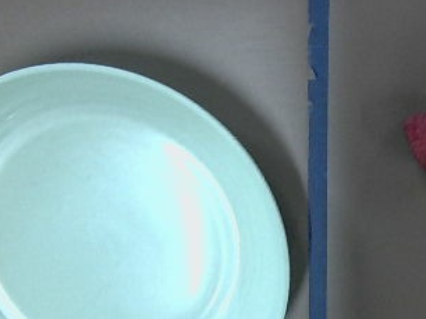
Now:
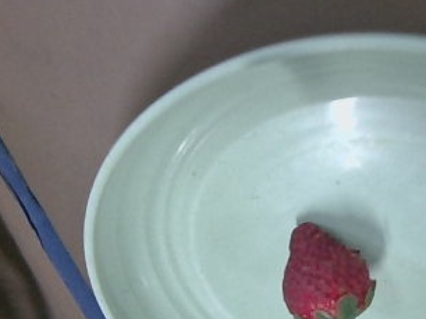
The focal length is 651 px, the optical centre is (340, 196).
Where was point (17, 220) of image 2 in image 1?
out of view
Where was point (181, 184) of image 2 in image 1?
out of view
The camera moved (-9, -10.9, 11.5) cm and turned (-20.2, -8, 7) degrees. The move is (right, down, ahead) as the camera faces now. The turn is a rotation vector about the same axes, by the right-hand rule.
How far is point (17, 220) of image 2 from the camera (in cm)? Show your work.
In image 1: out of view, so can't triangulate
Depth ~ 24.8 cm
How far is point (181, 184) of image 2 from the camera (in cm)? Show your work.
In image 1: out of view, so can't triangulate
Depth ~ 20.9 cm
